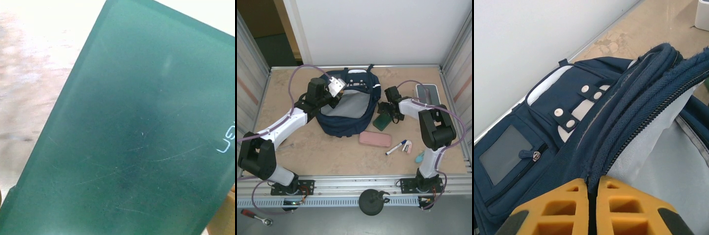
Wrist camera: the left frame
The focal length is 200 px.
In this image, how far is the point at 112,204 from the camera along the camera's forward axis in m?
0.074

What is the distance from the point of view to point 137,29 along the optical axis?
6.7cm

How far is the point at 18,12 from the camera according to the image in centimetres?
9.5

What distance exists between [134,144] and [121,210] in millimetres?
25

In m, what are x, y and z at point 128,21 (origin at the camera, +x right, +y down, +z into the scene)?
(0.004, -0.032, 0.067)

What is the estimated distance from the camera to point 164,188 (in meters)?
0.074

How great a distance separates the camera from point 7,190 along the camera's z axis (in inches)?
4.03

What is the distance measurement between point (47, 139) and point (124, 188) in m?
0.033

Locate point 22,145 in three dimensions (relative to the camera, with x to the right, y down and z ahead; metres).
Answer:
(-0.049, 0.014, 0.100)

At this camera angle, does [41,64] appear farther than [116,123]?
Yes

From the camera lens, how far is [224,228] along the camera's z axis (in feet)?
0.261

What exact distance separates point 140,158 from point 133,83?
0.087 ft

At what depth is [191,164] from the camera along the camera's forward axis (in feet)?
0.240

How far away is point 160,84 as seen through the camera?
7.0cm

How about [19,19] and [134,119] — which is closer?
[134,119]

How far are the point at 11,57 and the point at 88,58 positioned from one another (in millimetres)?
53

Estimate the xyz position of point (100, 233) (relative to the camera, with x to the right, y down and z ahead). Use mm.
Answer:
(-7, 44, 76)

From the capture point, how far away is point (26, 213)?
7.4cm

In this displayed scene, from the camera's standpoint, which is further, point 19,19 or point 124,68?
point 19,19

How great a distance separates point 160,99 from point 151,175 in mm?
27

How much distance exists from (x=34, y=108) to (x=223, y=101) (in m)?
0.082
